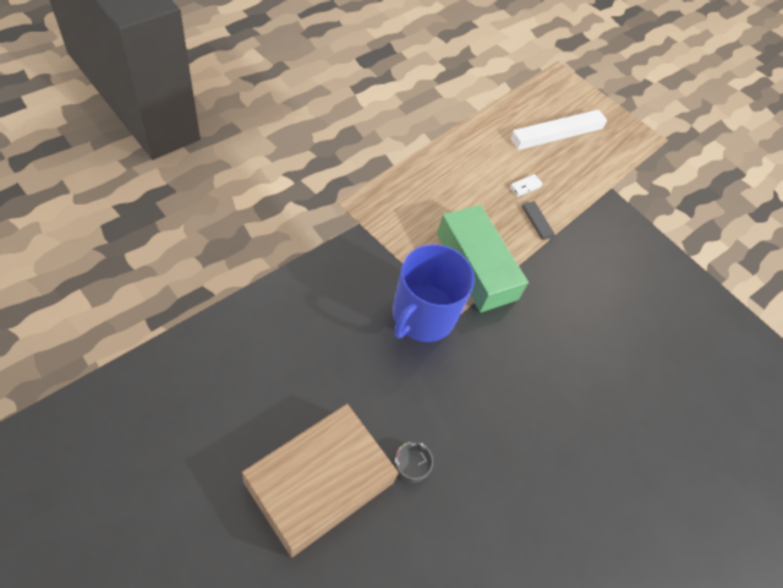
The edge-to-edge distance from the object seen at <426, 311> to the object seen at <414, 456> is 14.1 centimetres.
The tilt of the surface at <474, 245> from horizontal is 0 degrees.
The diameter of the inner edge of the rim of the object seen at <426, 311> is 9.4 centimetres.
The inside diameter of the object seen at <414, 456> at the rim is 4.4 centimetres.
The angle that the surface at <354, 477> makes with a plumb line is 90 degrees.
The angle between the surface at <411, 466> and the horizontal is 0 degrees.
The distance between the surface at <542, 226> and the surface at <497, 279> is 17.6 centimetres.
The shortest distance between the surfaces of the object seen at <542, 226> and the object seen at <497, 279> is 9.4 centimetres.
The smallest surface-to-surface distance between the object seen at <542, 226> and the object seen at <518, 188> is 2.1 centimetres.
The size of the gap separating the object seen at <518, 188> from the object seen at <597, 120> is 6.7 centimetres.
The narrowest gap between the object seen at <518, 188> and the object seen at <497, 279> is 10.4 centimetres.
